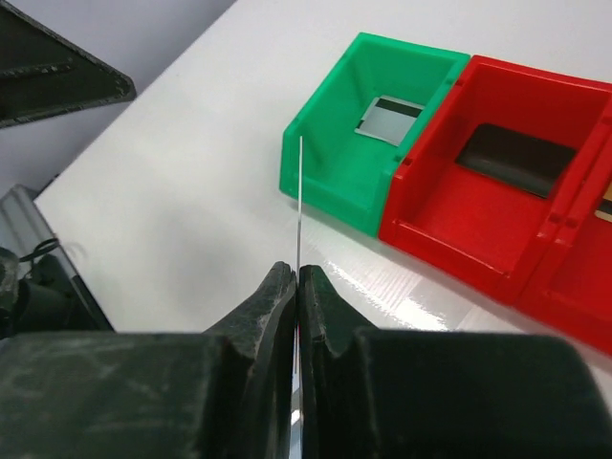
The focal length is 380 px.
Pixel column 240, row 19 lies at roughly 0.61 meters from the camera.
Pixel column 147, row 235 sits 0.47 meters from the camera.
From the viewpoint of this photo, pixel column 36, row 240 is 0.53 meters away.
The distance between the lens and pixel column 513, row 326 is 0.30 meters.
For pixel column 543, row 318 versus pixel column 518, row 202, closer to the camera is pixel column 543, row 318.
